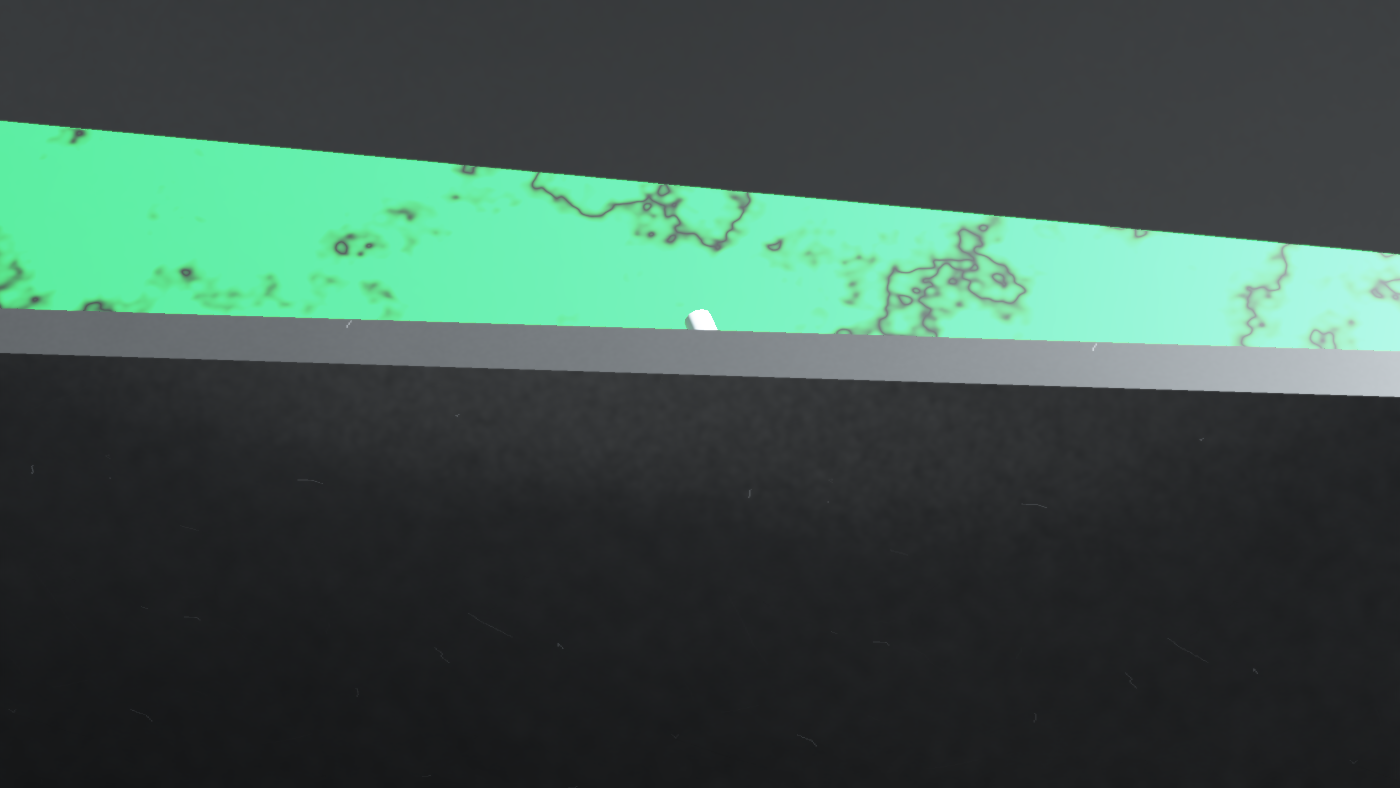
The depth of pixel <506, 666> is 56 centimetres.
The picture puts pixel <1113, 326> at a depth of 67 centimetres.
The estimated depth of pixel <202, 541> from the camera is 54 centimetres.
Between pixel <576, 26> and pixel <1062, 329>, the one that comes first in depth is pixel <1062, 329>.
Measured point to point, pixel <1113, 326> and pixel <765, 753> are 13 centimetres apart.
